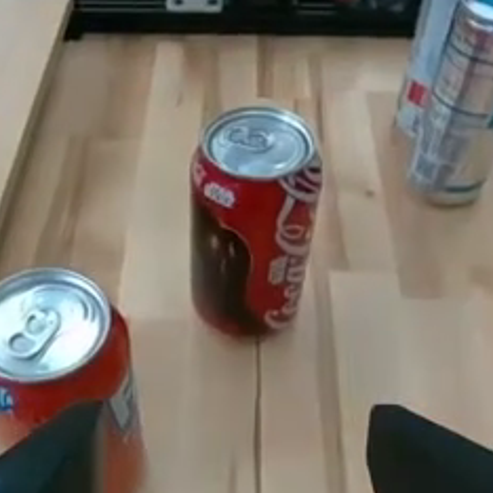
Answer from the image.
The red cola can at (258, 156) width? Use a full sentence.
The physical width of the red cola can at (258, 156) comes out to 2.3 inches.
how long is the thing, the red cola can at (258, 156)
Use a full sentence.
The actual length of the red cola can at (258, 156) is close to 4.9 inches.
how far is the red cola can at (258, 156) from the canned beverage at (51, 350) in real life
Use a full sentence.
From the canned beverage at (51, 350) to the red cola can at (258, 156) it is 5.4 inches.
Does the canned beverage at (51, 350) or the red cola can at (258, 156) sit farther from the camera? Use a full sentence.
Out of the canned beverage at (51, 350) and the red cola can at (258, 156), the one further from the camera is the red cola can.
